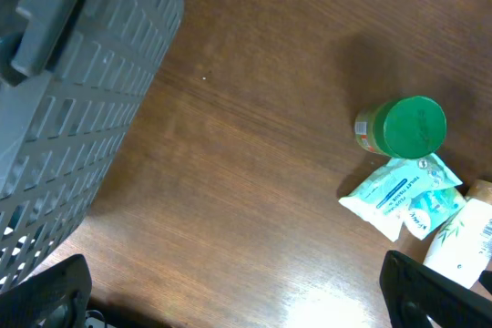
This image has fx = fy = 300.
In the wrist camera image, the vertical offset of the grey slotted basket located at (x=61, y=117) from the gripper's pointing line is 19 mm up.
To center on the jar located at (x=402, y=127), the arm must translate right.
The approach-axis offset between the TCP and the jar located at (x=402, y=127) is 221 mm.
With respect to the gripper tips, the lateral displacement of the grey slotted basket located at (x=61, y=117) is 109 mm left.
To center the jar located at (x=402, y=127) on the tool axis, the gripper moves 170 mm right and 27 mm down.
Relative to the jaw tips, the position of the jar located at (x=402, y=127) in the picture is higher.
